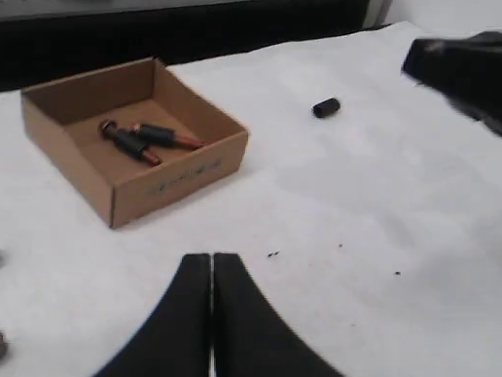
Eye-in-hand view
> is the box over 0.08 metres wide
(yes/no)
Yes
